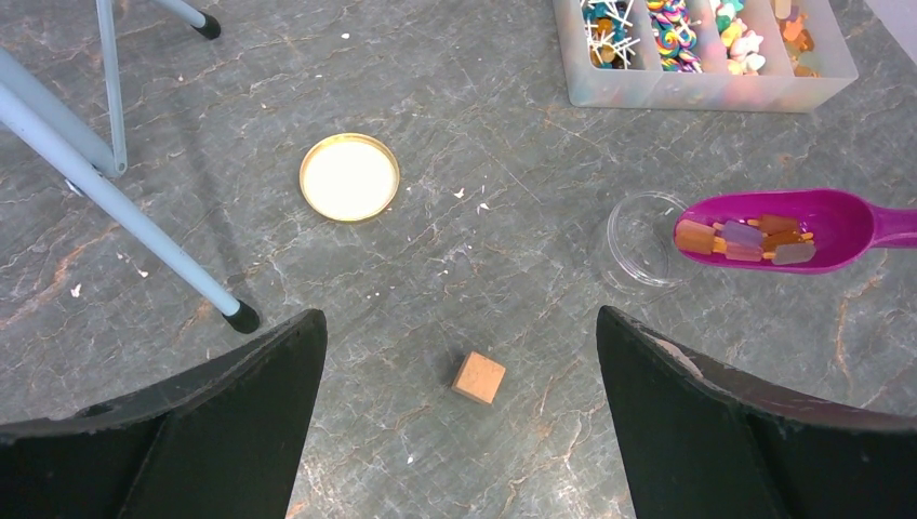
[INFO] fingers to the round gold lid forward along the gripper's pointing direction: 9.8 in
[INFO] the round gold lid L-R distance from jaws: left: 4.0 in
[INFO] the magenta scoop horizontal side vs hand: right
